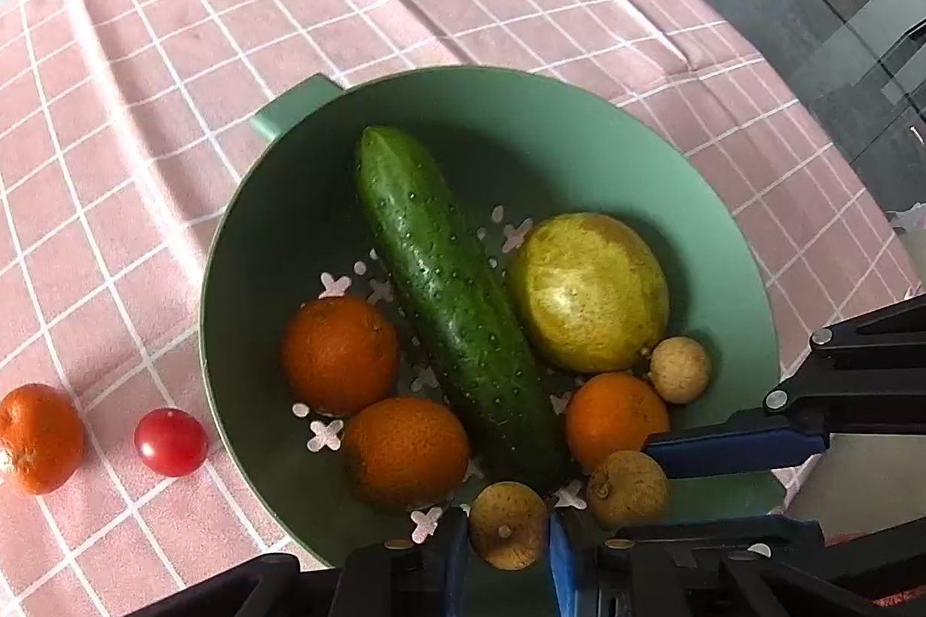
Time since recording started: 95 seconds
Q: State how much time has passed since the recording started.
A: 95 seconds have passed since the recording started.
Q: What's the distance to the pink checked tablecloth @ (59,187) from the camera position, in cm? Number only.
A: 19.5
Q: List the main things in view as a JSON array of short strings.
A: ["green basket", "cucumber", "yellow-green fruit", "small orange citrus fruits", "small round brown fruits", "small red tomato", "pink checked tablecloth", "black and blue gripper"]
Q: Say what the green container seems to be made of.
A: Smooth, matte plastic
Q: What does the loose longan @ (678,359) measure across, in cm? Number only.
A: 2.5
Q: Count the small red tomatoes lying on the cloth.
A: There is one small red tomato on the cloth.
